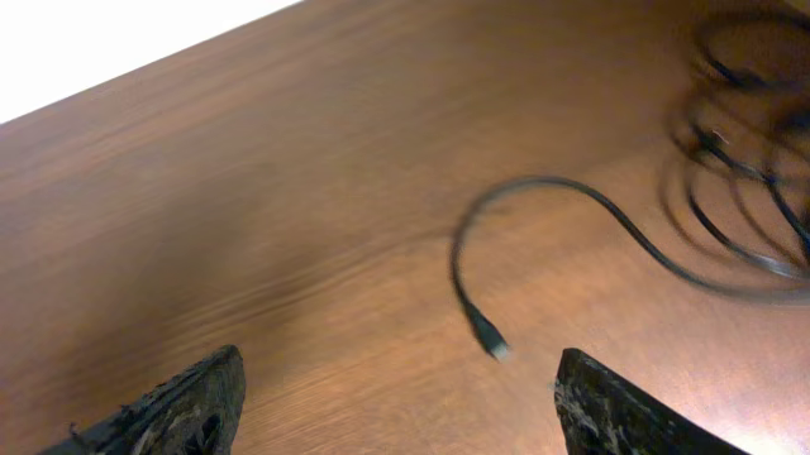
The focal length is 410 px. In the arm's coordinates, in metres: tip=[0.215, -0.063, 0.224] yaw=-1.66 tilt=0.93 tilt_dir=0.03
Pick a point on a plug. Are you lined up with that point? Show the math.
Plug: at (490, 340)
Where the gripper would land, going straight down: (453, 424)
Offset right in the picture ≈ 0.032 m
Offset up in the picture ≈ 0.059 m
Picture right, in the arm's axes = (cos(yaw), sin(yaw)) = (cos(-1.66), sin(-1.66)) = (-0.089, -0.996)
Picture up, in the arm's axes = (-sin(yaw), cos(yaw)) = (0.996, -0.089)
Move = offset right × picture right + offset up × picture up = 0.032 × (-0.089, -0.996) + 0.059 × (0.996, -0.089) = (0.056, -0.037) m
Goal = tip + move = (0.215, -0.063) + (0.056, -0.037) = (0.271, -0.100) m
Length of the move = √(0.056² + (-0.037)²) = 0.067 m
Lined up (within 0.02 m)? 0.067 ≥ 0.02, so no
